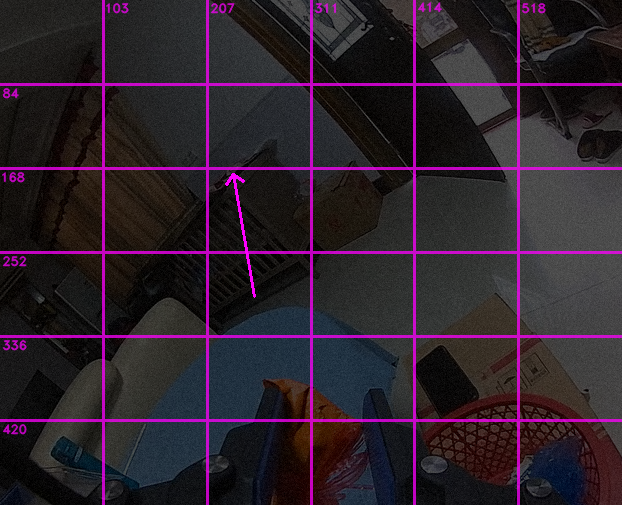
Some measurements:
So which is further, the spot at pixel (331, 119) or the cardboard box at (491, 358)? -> spot at pixel (331, 119)
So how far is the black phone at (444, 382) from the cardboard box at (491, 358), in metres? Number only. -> 0.09
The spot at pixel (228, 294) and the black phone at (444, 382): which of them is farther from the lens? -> spot at pixel (228, 294)
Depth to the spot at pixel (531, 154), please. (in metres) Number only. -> 1.65
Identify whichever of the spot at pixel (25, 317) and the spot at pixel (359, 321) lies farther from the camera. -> spot at pixel (25, 317)
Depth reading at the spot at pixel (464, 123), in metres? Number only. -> 1.60
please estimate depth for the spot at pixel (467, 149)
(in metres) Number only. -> 1.75
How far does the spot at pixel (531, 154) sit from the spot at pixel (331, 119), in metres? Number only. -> 1.39
